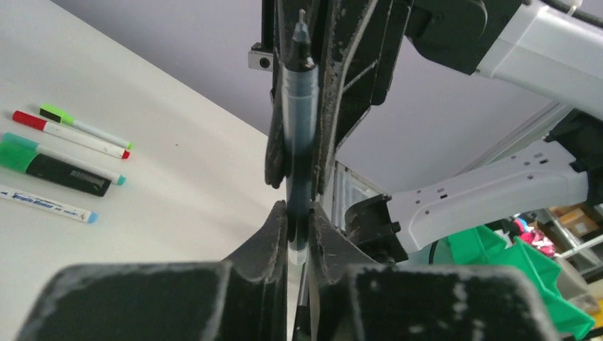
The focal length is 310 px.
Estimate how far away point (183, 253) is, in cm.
36.0
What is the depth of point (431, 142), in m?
0.669
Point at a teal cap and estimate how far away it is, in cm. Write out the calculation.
Position in the image: (18, 155)
Opposite edges: (12, 169), (20, 145)
Size in pixels = √((20 - 12)² + (169 - 145)²) = 25 px
True size ≈ 2.6 cm
Distance = focal length × true size / size in pixels = 310 × 2.6 / 25 = 32.2 cm
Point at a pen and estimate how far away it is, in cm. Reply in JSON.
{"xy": [51, 111], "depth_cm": 36.9}
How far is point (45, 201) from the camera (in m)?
0.306
